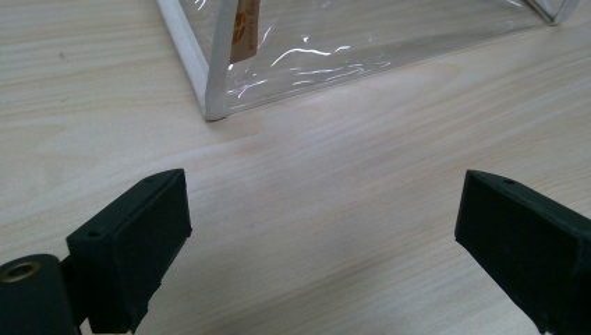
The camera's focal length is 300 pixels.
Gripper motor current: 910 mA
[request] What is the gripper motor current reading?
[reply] 910 mA
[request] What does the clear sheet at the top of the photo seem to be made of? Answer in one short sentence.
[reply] It seems to be made of thin, shiny plastic.
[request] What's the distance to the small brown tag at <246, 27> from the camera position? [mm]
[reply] 123
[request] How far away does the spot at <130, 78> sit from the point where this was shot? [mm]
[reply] 154
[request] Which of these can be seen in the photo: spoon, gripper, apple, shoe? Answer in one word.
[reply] Gripper
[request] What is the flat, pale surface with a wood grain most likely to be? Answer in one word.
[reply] Table
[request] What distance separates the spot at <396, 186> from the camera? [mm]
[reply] 145
